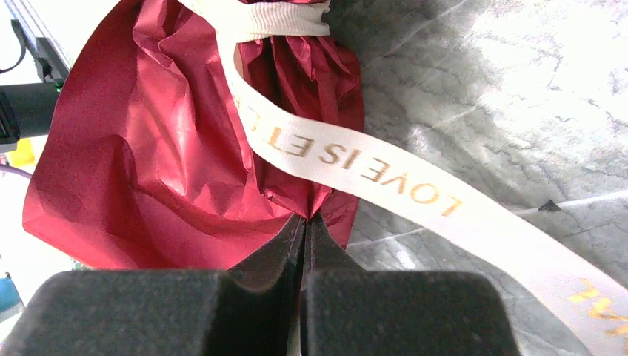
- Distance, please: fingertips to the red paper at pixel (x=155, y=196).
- 7.7 cm
